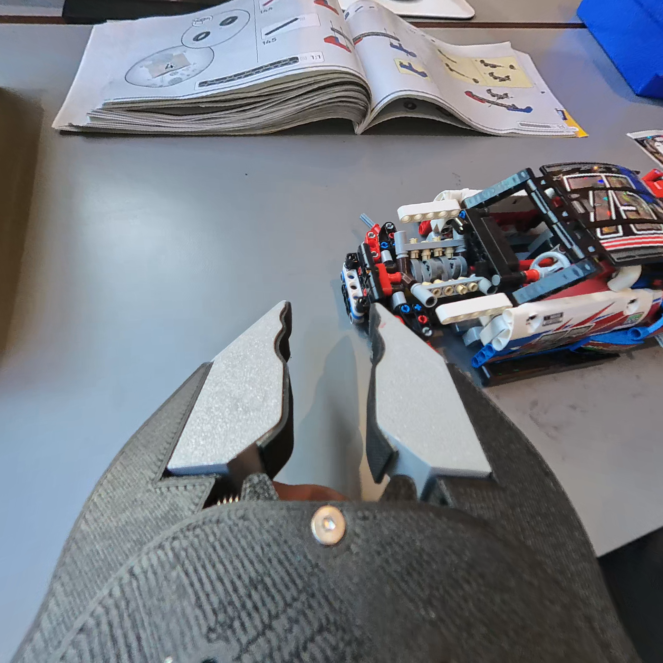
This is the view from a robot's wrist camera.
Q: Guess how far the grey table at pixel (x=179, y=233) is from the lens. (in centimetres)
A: approximately 20.2 centimetres
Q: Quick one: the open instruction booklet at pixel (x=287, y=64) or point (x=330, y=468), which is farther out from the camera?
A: the open instruction booklet at pixel (x=287, y=64)
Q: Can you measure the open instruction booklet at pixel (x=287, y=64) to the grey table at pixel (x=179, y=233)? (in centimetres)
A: approximately 16.9 centimetres
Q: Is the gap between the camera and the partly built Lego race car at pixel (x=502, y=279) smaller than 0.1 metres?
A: no
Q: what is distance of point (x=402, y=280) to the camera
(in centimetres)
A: approximately 17.0 centimetres
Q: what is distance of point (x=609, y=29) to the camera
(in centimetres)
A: approximately 40.9 centimetres
